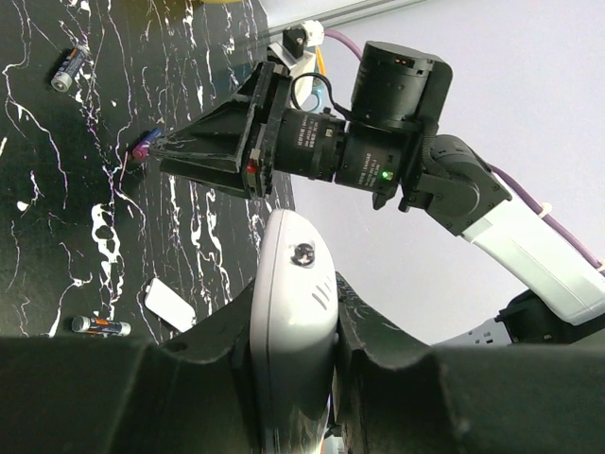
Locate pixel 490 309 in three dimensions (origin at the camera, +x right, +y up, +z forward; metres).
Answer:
(0.398, -0.169, 0.782)

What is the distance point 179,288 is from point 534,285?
0.35 metres

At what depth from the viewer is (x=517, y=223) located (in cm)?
32.6

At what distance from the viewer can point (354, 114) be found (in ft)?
0.99

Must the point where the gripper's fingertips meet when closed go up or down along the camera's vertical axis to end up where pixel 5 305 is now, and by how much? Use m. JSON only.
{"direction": "down", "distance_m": 0.020}

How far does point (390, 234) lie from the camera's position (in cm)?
83.1

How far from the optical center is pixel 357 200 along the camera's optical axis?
84.8cm

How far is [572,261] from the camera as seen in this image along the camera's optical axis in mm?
347

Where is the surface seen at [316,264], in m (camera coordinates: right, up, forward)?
(0.003, -0.008, 0.087)

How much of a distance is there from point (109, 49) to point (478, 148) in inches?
28.65

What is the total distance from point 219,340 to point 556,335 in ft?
1.44

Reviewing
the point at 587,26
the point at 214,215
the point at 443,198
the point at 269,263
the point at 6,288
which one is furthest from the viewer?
the point at 587,26

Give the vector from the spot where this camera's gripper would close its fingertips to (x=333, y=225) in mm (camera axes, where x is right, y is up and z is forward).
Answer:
(70, 31, 711)

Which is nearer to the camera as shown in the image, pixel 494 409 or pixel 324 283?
pixel 494 409

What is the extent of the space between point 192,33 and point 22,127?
0.30 meters

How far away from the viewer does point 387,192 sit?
1.065 ft

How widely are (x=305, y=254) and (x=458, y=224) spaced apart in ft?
0.89

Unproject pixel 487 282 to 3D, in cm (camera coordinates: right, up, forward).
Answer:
(39.2, -11.1, 78.4)

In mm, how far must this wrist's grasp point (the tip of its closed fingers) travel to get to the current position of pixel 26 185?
179

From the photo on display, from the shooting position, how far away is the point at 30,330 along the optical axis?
0.20 metres

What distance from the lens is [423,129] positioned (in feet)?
0.97

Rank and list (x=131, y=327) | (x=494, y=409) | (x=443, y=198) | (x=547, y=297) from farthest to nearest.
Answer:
(x=547, y=297)
(x=443, y=198)
(x=131, y=327)
(x=494, y=409)

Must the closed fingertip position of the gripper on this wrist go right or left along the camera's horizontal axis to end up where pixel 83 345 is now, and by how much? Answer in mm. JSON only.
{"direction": "left", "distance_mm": 18}

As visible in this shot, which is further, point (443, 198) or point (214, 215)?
point (214, 215)

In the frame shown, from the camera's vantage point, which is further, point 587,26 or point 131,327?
point 587,26

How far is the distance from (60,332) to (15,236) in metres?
0.06

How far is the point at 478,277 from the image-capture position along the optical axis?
2.585ft
